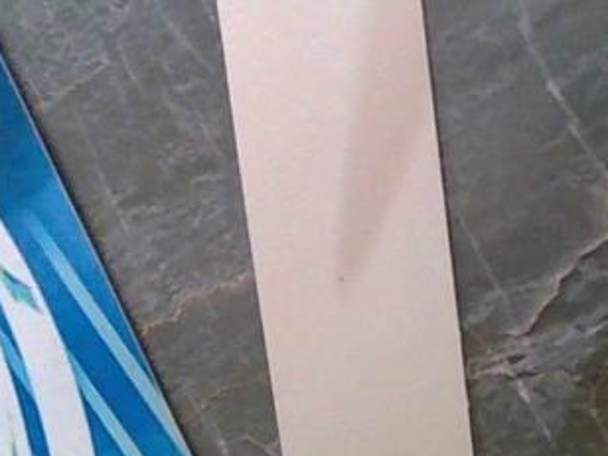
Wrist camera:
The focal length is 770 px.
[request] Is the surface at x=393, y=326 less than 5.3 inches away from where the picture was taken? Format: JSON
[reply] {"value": true}
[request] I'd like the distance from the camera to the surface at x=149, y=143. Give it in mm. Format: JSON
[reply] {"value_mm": 103}
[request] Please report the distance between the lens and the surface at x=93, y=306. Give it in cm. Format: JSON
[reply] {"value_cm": 11.0}
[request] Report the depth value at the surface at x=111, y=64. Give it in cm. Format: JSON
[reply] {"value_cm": 10.4}
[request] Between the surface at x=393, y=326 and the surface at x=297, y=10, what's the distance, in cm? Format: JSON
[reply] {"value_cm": 3.9}
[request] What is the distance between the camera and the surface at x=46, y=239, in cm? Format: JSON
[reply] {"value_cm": 11.2}
